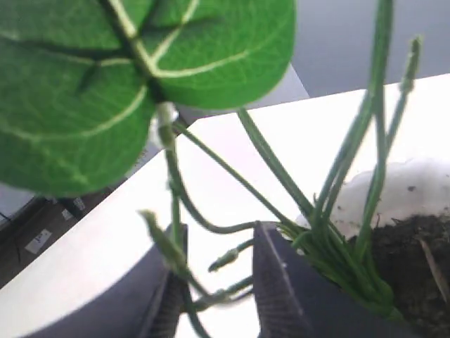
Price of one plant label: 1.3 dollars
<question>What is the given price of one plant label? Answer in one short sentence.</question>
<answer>One plant label costs 1.3 dollars.</answer>
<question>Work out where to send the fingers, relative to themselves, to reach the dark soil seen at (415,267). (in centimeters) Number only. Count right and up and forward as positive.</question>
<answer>[9.2, -3.7, 3.6]</answer>
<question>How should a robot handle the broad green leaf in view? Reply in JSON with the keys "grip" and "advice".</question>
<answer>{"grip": "gentle", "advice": "Hold it by its stalk and avoid squeezing or creasing the blade."}</answer>
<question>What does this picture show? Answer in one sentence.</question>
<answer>Dark gripper fingers reach in among the green stems of a leafy plant beside a white container of dark soil, with a white surface underneath.</answer>
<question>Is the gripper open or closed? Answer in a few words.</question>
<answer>Open, with a gap between fingers.</answer>
